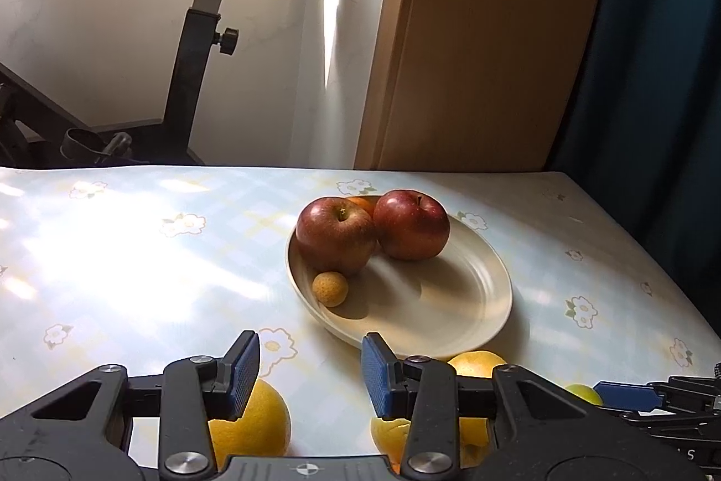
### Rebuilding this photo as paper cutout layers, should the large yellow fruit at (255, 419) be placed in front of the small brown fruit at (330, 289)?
yes

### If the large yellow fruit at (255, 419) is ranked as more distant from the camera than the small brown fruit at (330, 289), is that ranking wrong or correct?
wrong

